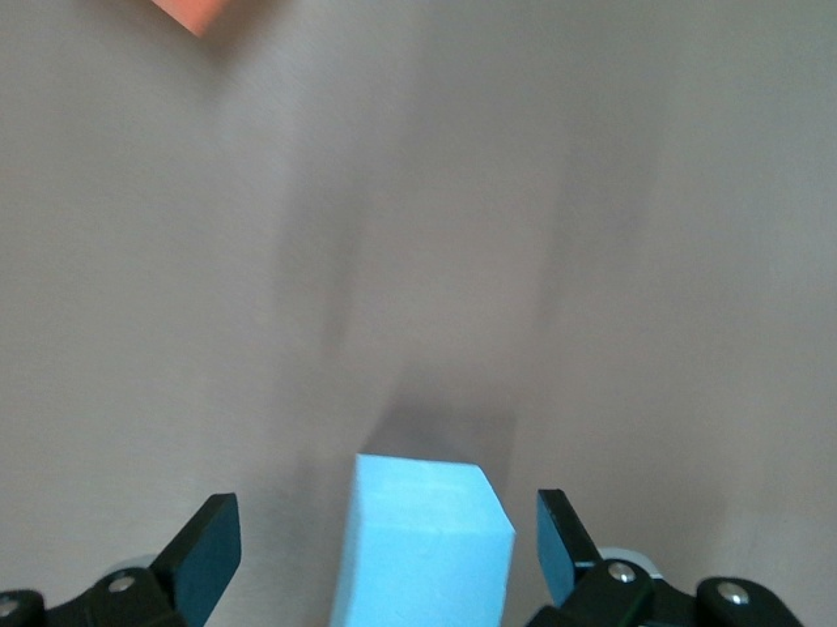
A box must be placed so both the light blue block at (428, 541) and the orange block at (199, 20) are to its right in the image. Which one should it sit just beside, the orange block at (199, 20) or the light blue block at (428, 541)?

The orange block.

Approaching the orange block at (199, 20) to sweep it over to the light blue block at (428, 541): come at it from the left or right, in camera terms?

Left.

